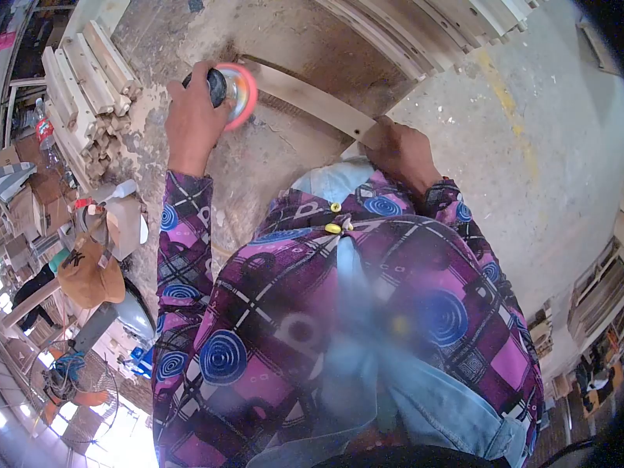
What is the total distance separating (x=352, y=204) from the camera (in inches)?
11.26

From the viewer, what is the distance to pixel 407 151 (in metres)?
0.30

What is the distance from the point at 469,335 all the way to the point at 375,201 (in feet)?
0.65

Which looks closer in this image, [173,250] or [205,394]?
[205,394]

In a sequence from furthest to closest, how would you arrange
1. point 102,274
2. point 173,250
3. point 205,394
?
point 102,274
point 173,250
point 205,394

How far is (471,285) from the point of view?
146 mm

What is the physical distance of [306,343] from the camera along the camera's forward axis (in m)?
0.14

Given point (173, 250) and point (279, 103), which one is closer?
point (173, 250)

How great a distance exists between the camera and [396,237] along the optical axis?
17.2 cm

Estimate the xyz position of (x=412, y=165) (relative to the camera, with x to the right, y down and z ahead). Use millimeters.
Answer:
(138, -93, 296)

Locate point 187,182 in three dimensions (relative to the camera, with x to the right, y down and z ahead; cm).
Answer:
(-13.8, -5.9, 23.6)

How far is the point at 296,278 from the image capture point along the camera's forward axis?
0.533 feet

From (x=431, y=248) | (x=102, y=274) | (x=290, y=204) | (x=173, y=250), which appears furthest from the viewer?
(x=102, y=274)

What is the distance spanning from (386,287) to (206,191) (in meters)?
0.23

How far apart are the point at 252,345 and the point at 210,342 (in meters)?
0.04

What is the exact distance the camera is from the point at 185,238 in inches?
9.96

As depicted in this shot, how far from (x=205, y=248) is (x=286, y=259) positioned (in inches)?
6.42

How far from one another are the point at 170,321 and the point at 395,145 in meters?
0.38

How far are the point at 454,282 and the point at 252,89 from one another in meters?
0.36

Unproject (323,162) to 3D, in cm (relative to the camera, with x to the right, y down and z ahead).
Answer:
(2.1, -11.8, 38.3)

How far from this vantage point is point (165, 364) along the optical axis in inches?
7.41

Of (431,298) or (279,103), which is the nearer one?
(431,298)

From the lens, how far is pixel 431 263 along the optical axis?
6.12 inches
